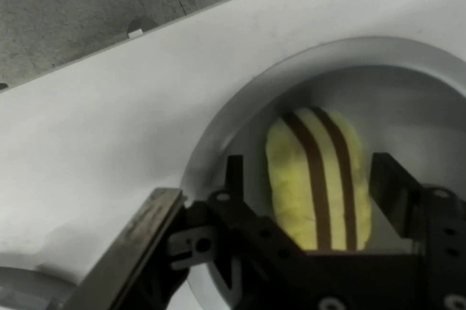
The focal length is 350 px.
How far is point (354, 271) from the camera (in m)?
0.09
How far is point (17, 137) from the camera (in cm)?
14.4
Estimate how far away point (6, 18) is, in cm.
55.3
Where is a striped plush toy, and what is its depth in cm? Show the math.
Location: (319, 181)
Opposite edges: (271, 187), (364, 174)
Size in pixels = sqrt((364 - 271)**2 + (187 - 174)**2) = 94 px
Actual size ~ 4.2 cm
Distance from the camera = focal length * actual size / size in pixels = 350 * 4.2 / 94 = 15.6 cm
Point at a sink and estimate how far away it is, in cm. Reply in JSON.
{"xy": [373, 51], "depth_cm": 14.7}
